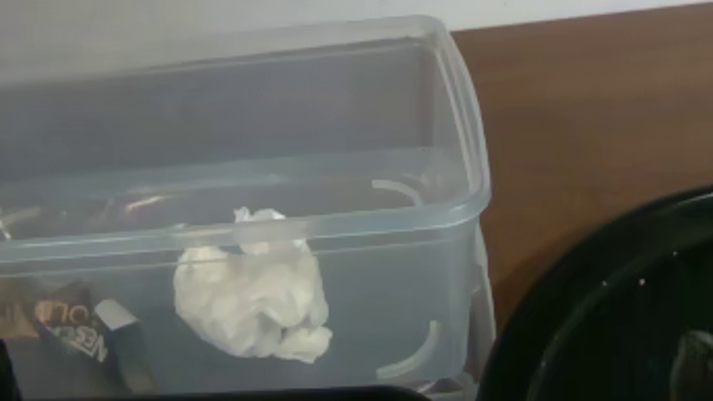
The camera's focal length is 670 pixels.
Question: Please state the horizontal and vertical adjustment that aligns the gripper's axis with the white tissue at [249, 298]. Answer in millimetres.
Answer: 39 mm left, 105 mm down

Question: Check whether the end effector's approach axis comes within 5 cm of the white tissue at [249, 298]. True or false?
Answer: false

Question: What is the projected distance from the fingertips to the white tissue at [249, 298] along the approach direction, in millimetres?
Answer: ~141 mm

